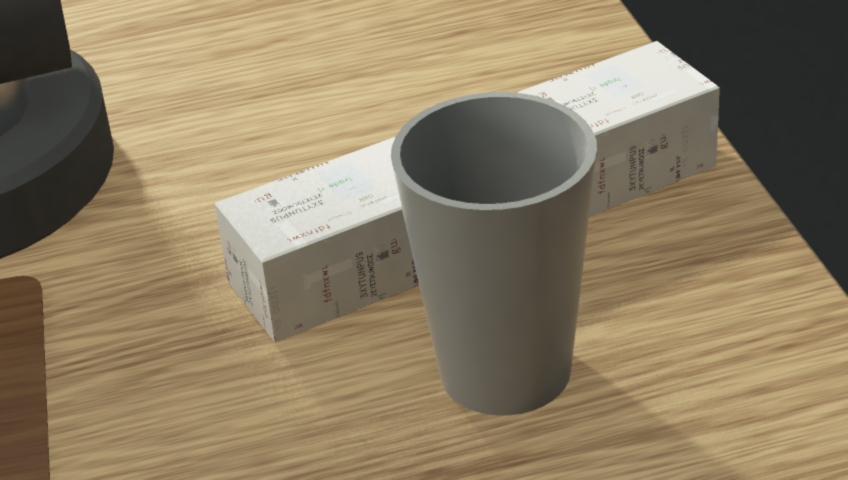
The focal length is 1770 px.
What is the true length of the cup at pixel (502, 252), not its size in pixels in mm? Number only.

107

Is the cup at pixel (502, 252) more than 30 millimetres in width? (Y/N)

Y

